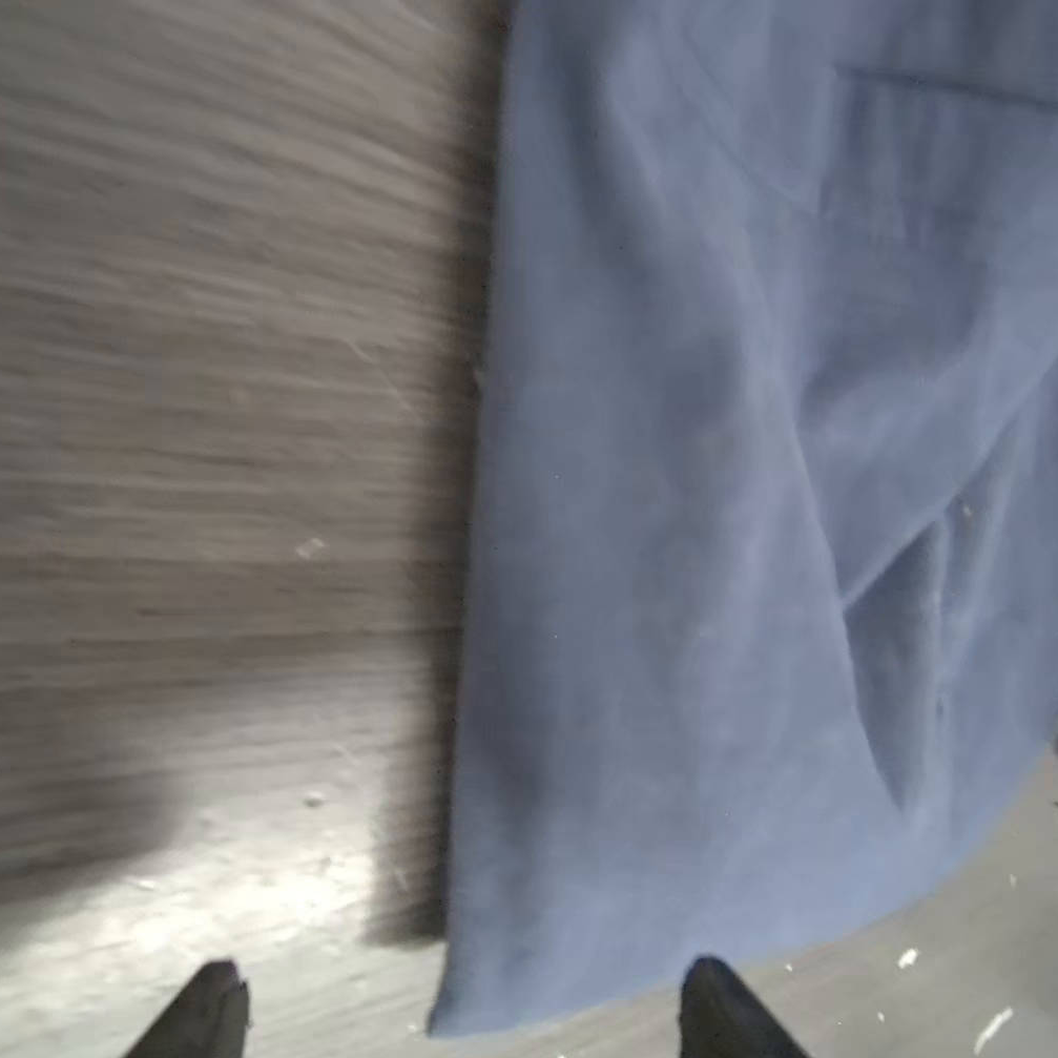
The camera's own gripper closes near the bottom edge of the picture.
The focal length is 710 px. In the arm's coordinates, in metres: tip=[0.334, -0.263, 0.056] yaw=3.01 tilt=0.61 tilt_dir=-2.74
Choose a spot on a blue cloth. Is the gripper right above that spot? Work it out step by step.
Blue cloth: at (847, 221)
Where the gripper would land: (324, 871)
Gap right in the image ≈ 0.089 m
Gap up in the image ≈ 0.109 m
Image right, in the arm's axes = (cos(yaw), sin(yaw)) = (cos(3.01), sin(3.01)) = (-0.991, 0.131)
Image up, in the arm's axes = (-sin(yaw), cos(yaw)) = (-0.131, -0.991)
Move = gap right · image right + gap up · image up = 0.089 · (-0.991, 0.131) + 0.109 · (-0.131, -0.991) = (-0.102, -0.096) m
Goal = tip + move = (0.334, -0.263) + (-0.102, -0.096) = (0.232, -0.359) m
Length of the move = √((-0.102)² + (-0.096)²) = 0.140 m
Lined up (within 0.02 m)? 0.140 ≥ 0.02, so no
